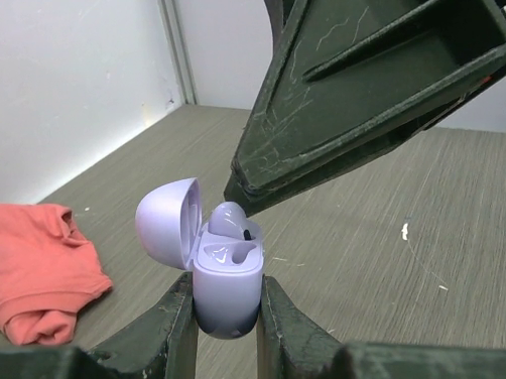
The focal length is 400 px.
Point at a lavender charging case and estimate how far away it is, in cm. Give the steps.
Location: (226, 265)
Opposite edges: (164, 186), (256, 314)
Size in pixels = √((256 - 164)² + (314 - 186)²) = 158 px
Actual size ≈ 4.8 cm
Distance from the camera = focal length · actual size / size in pixels = 400 · 4.8 / 158 = 12.2 cm
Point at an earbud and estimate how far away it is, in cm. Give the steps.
Location: (228, 221)
Opposite edges: (211, 215), (247, 223)
Size in pixels = √((247 - 211)² + (223 - 215)²) = 37 px
Actual size ≈ 1.2 cm
Distance from the camera = focal length · actual size / size in pixels = 400 · 1.2 / 37 = 13.0 cm
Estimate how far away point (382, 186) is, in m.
0.53
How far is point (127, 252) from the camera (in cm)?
51.3
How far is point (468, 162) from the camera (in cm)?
54.5
